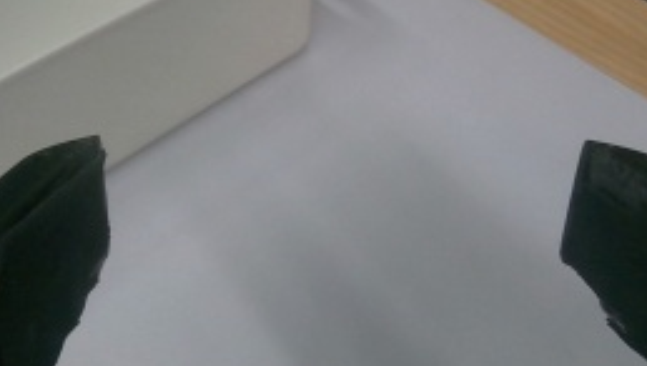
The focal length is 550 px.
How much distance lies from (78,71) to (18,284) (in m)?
0.185

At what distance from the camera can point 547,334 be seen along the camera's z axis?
0.809 feet

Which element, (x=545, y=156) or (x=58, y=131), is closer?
(x=58, y=131)

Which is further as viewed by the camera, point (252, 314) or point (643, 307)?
point (252, 314)

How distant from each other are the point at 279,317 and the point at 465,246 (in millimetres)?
93

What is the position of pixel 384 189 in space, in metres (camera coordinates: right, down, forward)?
(0.031, 0.003, 0.284)

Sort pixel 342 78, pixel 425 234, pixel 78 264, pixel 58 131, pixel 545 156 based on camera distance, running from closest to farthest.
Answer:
1. pixel 78 264
2. pixel 58 131
3. pixel 425 234
4. pixel 545 156
5. pixel 342 78

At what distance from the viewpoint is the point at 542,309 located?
0.827 ft

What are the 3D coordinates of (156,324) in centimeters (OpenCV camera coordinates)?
(-7.7, 6.5, 25.0)

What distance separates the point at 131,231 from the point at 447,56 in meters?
0.208

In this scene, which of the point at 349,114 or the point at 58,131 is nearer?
the point at 58,131

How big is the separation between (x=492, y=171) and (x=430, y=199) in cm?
3.7

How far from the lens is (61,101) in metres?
0.229

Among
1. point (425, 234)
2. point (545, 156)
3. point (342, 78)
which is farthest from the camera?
point (342, 78)

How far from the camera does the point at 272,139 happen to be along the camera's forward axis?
30.1 centimetres

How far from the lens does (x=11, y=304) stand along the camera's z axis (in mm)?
62

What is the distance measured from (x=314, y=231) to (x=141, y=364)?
99 millimetres

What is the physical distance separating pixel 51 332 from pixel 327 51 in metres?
0.285

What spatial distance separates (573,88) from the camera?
316mm

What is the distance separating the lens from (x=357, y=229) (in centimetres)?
27.3

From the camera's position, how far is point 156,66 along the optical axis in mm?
254

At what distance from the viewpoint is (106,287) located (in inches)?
10.20

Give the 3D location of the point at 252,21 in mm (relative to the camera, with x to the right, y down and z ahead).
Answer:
(-37, -84, 276)
